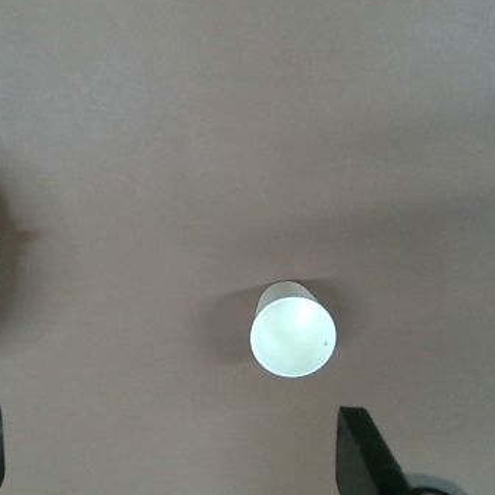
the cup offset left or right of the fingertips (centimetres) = right by 9
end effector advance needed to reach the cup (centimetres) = 35
